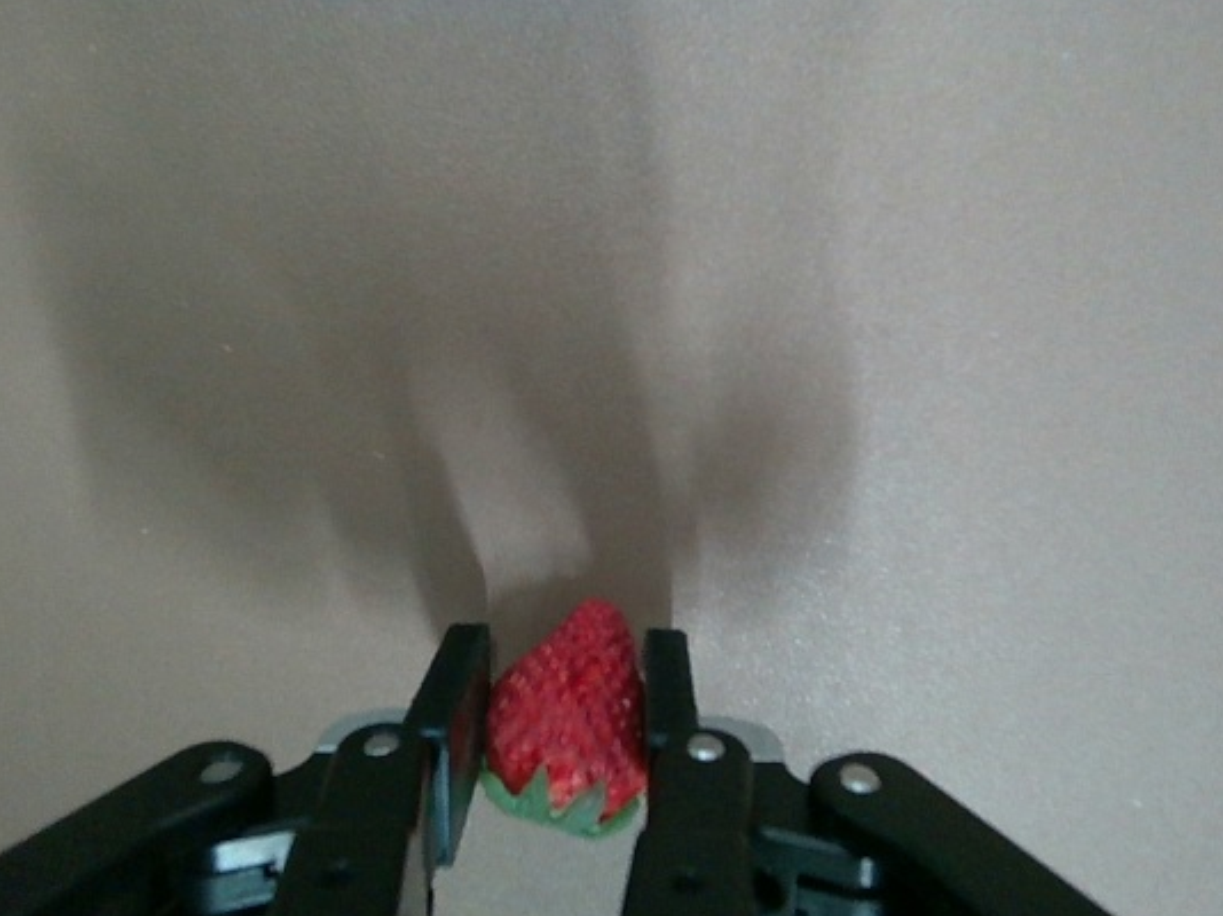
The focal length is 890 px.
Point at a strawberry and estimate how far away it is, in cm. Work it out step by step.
Position in the image: (564, 715)
Edges: (565, 621), (565, 830)
Apparent size = 830 - 621 = 209 px
Actual size ≈ 3.2 cm
Depth = focal length * actual size / apparent size = 890 * 3.2 / 209 = 13.6 cm
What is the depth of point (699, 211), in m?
0.147
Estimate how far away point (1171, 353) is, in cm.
14.9
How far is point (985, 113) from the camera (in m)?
0.142
